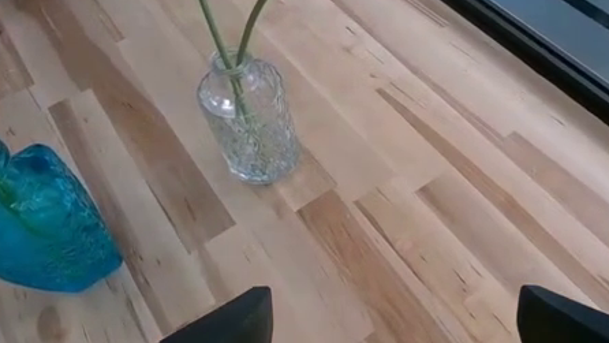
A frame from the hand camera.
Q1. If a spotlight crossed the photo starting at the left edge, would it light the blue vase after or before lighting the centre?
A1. before

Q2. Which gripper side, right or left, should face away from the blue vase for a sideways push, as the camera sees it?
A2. right

